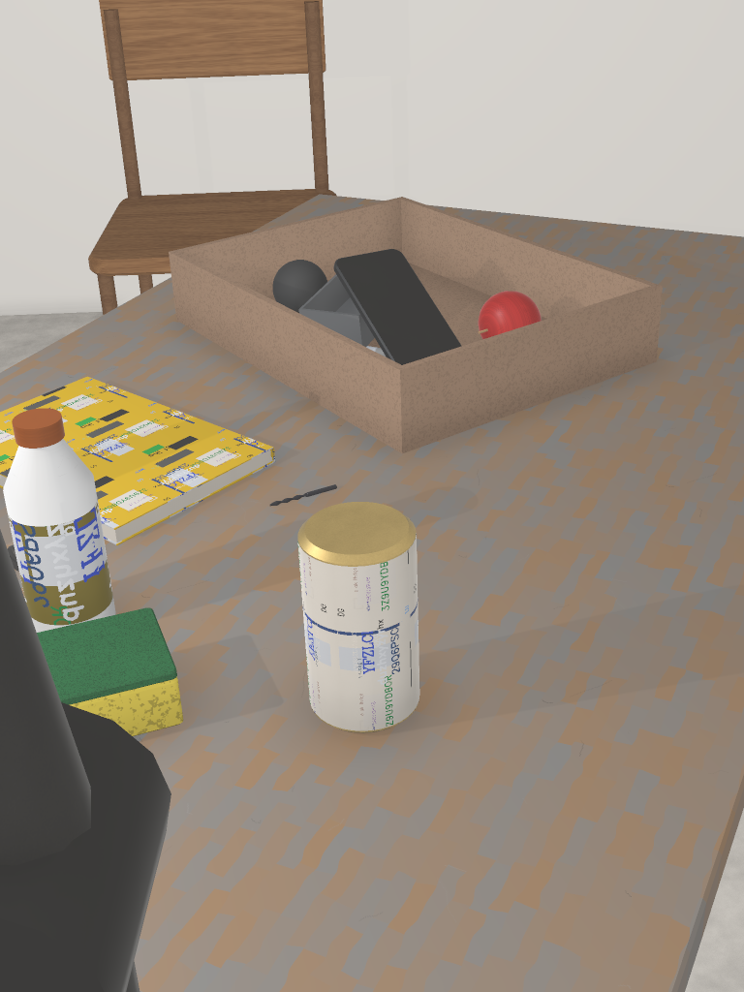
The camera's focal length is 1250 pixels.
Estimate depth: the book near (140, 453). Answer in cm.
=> 102.4 centimeters
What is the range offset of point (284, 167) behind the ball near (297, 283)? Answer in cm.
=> 183.4 centimeters
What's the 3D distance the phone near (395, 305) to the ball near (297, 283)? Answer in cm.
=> 15.0 centimeters
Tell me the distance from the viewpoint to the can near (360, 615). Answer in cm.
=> 68.5 centimeters
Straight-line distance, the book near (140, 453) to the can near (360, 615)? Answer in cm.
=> 39.8 centimeters
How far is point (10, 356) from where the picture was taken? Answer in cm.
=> 304.4 centimeters
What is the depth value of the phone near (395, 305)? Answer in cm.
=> 117.3 centimeters
